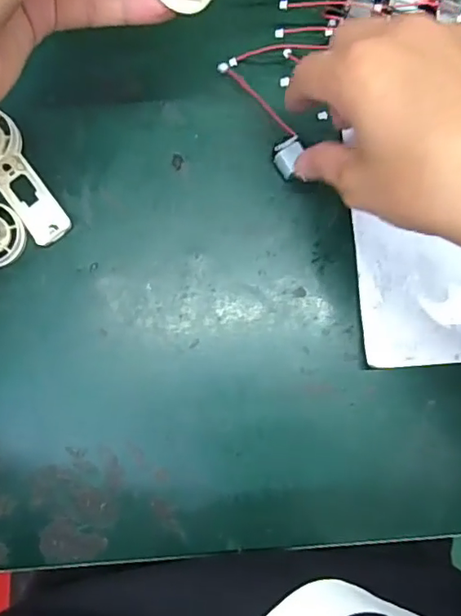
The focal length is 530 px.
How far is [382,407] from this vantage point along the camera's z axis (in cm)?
33.2

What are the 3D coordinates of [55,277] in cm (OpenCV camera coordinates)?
(-11.0, -1.9, 33.1)

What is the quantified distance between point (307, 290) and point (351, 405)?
3.02 inches

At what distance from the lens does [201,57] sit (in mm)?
345

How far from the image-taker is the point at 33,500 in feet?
1.047

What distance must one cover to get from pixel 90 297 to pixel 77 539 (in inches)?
5.82

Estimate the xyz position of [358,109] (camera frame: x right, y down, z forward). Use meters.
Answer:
(0.054, -0.083, 0.227)

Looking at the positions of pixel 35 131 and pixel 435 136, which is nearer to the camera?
pixel 435 136

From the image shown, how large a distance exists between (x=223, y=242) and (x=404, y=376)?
141 millimetres

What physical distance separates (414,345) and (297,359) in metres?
0.073

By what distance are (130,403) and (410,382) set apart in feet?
0.572

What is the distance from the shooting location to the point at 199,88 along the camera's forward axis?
346mm

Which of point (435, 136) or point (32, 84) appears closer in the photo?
point (435, 136)

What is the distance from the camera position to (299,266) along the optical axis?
1.110 feet

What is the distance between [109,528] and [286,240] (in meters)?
0.209

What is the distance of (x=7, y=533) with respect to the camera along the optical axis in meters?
0.316

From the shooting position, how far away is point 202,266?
1.104 feet

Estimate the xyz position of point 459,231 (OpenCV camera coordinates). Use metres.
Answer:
(0.091, -0.030, 0.216)

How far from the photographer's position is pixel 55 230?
1.084ft

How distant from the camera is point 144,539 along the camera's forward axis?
12.52 inches
